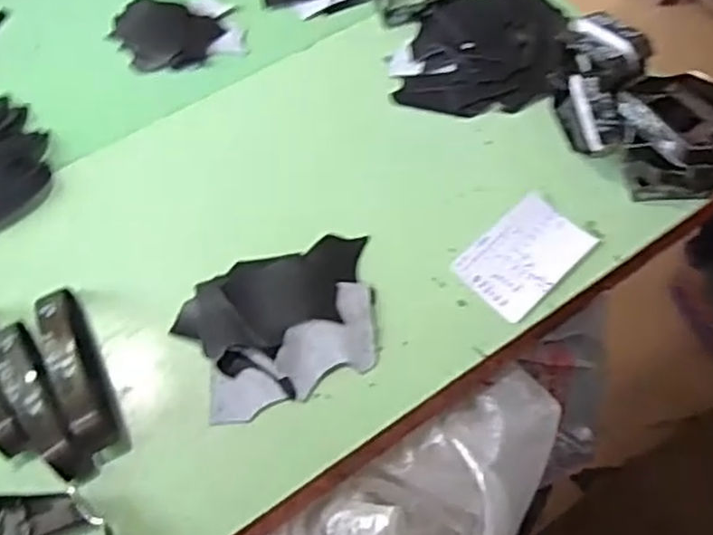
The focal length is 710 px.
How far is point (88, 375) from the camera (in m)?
0.749
